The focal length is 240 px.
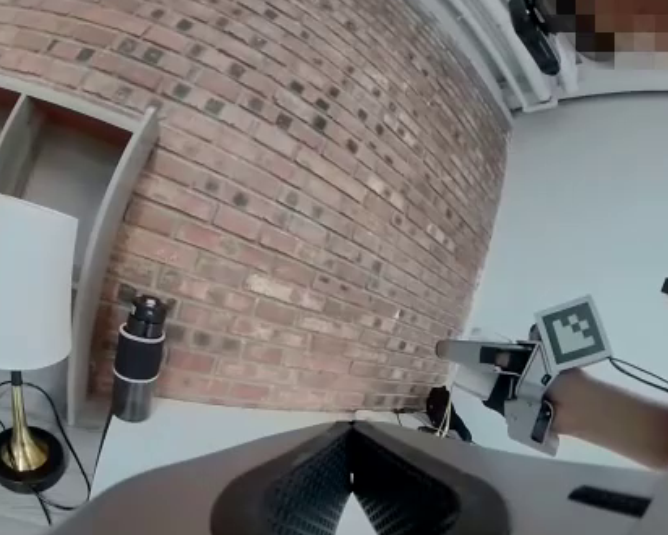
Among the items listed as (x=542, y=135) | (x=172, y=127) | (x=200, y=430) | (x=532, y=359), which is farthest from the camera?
(x=542, y=135)

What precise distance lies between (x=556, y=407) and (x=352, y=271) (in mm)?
619

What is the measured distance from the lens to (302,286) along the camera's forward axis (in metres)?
0.668

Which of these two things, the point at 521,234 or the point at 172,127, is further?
the point at 521,234

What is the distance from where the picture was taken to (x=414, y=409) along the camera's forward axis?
992mm

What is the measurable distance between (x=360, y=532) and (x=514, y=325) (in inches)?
42.60

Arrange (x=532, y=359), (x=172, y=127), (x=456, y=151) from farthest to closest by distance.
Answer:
1. (x=456, y=151)
2. (x=172, y=127)
3. (x=532, y=359)

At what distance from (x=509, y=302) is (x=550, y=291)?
20.3 cm

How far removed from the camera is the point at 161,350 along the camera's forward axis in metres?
0.410

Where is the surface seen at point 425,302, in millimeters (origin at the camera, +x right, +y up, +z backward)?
(372, -136, -949)

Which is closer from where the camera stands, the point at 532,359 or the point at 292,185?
the point at 532,359

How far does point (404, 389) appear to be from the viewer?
93.6 cm

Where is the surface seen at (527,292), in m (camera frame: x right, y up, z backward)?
(0.931, -0.094, -0.984)

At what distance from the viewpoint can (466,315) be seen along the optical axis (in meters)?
1.136

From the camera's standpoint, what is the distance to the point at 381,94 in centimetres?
75.9

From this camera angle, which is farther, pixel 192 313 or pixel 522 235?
pixel 522 235

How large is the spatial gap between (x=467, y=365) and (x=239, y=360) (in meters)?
0.547

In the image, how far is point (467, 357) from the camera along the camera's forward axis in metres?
0.240

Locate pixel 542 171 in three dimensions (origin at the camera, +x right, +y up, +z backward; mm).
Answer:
(1167, 597, -1117)

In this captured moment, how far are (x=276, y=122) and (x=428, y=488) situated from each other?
0.723 meters

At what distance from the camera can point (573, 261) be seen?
2.857 ft

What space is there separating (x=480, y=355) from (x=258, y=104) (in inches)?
27.78

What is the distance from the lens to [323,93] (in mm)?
653
